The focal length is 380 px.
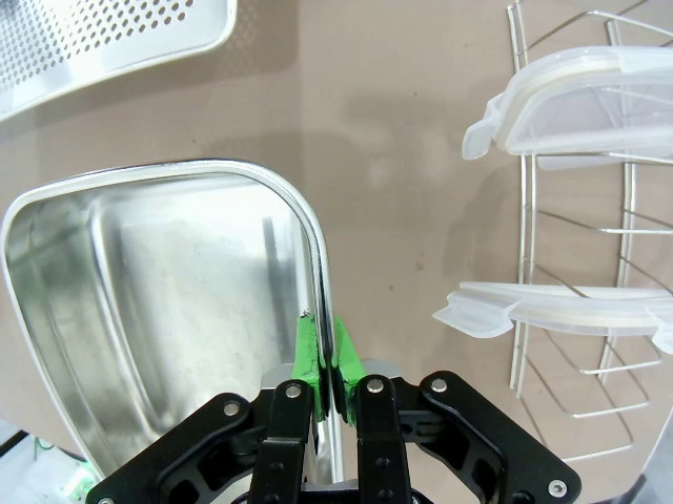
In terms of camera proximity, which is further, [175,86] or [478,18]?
[175,86]

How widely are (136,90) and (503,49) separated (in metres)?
0.305

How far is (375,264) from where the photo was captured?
272 mm

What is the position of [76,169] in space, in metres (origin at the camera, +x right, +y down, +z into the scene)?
(-0.264, -0.088, 0.310)

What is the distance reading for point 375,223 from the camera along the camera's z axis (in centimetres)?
26.6

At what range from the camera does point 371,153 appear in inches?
10.15

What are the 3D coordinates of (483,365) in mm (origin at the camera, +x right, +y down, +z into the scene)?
(108, 83, 270)

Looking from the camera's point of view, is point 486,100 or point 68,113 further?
point 68,113

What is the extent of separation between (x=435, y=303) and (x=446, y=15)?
0.211 meters

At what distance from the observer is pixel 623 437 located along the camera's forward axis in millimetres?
256

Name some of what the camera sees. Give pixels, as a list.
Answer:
- grip (321,362)

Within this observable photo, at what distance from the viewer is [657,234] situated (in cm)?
22.5

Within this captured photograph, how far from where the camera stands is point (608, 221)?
9.17 inches

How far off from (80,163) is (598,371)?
50.7cm

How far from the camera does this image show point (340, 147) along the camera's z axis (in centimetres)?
26.1

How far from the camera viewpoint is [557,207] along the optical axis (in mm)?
240

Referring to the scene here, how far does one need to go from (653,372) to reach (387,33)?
0.353 m

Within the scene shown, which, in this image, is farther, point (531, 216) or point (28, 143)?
point (28, 143)
